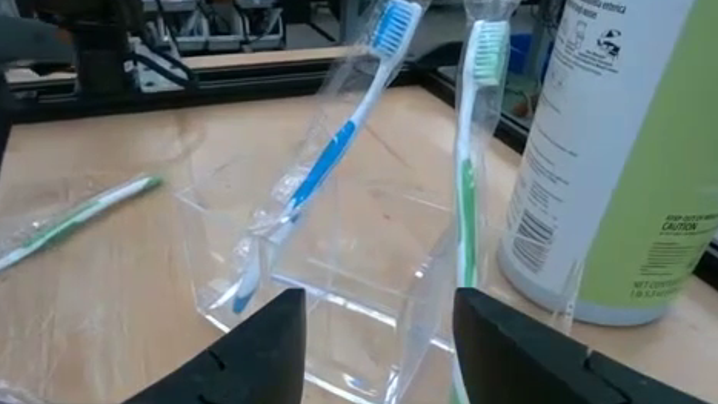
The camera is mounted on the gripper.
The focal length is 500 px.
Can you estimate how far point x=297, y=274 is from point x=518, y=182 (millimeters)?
148mm

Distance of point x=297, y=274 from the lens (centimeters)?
31.6cm

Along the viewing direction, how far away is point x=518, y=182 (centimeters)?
30.6cm

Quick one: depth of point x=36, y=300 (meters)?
0.277m

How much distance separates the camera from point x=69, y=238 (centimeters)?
32.8cm

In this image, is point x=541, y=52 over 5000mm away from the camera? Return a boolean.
False

